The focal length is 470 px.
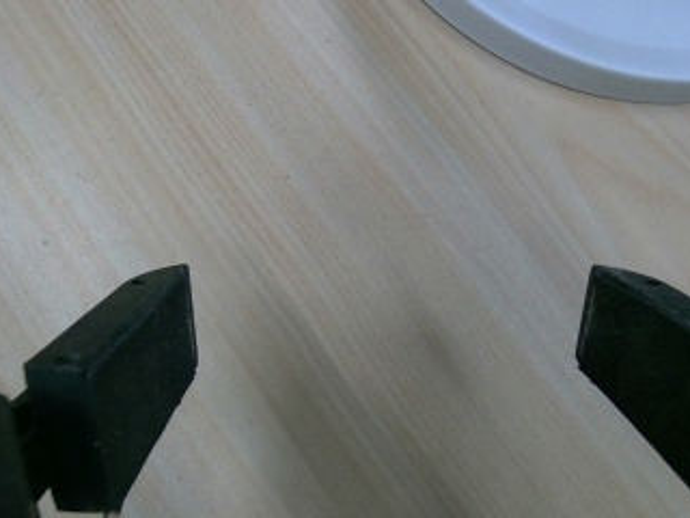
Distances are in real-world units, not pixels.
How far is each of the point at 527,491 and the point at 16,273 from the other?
15.2 centimetres

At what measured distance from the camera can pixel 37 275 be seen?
0.127 metres

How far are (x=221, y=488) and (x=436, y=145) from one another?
11.4cm

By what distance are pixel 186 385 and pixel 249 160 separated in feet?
0.233

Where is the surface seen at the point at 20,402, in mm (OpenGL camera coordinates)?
(-44, -19, -63)

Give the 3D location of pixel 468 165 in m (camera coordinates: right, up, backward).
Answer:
(0.038, 0.029, -0.143)

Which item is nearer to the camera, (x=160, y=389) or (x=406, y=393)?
(x=160, y=389)

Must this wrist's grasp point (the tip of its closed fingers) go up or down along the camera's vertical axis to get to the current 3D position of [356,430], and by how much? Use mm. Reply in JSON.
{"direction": "down", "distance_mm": 38}

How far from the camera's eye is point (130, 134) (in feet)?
0.446

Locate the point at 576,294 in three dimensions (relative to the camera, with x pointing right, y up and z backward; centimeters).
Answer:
(6.9, -1.1, -13.9)

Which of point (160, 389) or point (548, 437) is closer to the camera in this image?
point (160, 389)

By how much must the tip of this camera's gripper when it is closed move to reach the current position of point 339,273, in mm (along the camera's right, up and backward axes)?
(-11, 5, -22)

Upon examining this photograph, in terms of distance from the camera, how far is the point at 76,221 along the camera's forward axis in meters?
0.130

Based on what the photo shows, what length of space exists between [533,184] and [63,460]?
0.446ft

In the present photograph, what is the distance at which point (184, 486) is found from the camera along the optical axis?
120 millimetres

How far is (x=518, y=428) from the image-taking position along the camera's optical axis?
13.1 centimetres

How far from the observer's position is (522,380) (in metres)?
0.133

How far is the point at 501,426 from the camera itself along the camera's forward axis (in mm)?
130

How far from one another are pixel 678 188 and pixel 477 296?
76mm

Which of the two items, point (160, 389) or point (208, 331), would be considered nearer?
point (160, 389)

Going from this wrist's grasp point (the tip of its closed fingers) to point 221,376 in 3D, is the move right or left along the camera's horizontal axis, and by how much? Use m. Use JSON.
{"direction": "left", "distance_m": 0.043}

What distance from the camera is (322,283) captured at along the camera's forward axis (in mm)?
133

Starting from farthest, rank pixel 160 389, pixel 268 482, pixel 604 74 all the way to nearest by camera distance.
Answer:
1. pixel 604 74
2. pixel 268 482
3. pixel 160 389

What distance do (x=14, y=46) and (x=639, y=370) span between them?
0.179 metres

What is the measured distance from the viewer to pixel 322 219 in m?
0.137

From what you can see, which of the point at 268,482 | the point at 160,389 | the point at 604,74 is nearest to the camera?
the point at 160,389

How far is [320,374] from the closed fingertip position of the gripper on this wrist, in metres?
0.032
